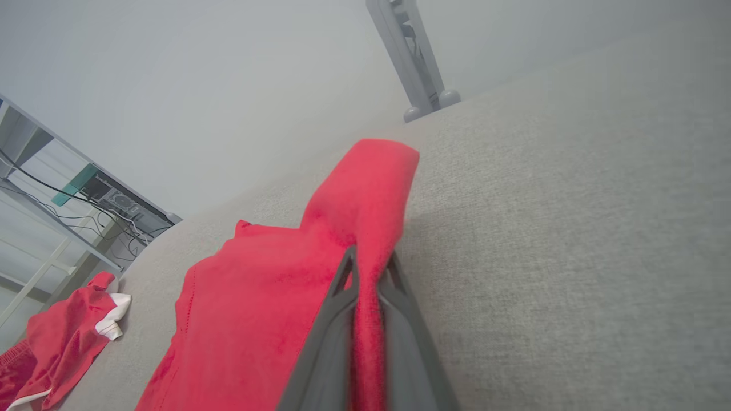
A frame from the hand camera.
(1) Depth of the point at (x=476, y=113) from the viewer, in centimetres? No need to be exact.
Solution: 24 cm
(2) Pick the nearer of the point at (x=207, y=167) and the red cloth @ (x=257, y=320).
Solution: the red cloth @ (x=257, y=320)
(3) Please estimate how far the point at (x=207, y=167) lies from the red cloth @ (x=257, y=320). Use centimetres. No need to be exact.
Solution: 78 cm
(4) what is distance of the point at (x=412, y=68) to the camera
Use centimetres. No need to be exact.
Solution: 52 cm
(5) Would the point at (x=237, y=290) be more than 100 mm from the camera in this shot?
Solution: yes
